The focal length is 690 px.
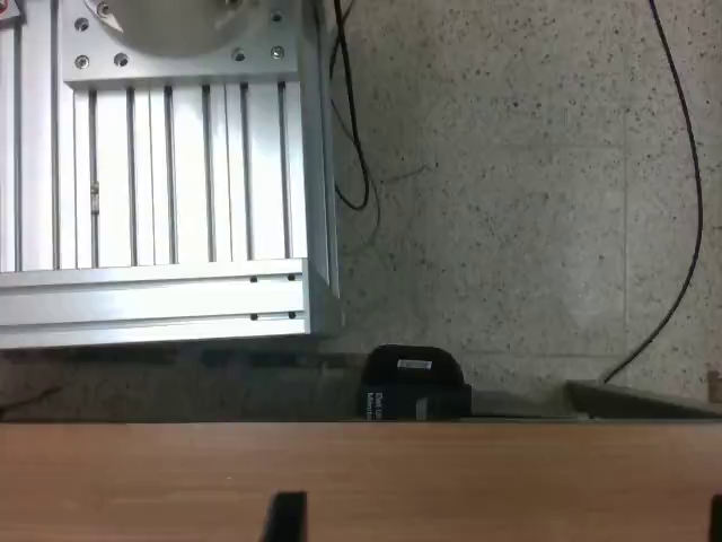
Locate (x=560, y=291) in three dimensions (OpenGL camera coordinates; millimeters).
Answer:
(385, -36, -1331)

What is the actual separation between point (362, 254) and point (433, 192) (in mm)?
186

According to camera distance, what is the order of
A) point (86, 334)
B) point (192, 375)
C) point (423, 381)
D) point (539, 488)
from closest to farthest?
1. point (86, 334)
2. point (539, 488)
3. point (423, 381)
4. point (192, 375)

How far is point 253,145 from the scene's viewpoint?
546 millimetres

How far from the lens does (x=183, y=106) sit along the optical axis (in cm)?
54.7

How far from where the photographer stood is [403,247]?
134.0 centimetres

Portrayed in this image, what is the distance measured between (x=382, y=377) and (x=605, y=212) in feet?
2.201

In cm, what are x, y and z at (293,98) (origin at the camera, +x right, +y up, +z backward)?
(-5.3, 13.9, -54.9)

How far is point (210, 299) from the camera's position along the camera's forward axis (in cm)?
53.1

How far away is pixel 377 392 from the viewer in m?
0.881

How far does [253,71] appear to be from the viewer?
538mm

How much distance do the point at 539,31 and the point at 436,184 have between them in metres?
0.371

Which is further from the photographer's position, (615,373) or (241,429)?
(615,373)

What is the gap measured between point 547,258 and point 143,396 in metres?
0.812

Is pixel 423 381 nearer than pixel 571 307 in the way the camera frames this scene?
Yes

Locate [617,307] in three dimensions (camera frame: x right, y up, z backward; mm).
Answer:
(493, -66, -1329)

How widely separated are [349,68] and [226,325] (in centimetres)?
94.8

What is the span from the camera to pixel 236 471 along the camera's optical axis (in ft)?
1.918

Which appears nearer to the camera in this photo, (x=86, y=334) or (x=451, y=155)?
(x=86, y=334)

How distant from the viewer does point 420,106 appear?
136.7 centimetres

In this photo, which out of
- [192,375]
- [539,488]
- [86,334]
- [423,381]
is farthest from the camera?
[192,375]

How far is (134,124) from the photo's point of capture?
21.44 inches

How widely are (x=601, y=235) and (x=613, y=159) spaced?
5.95 inches
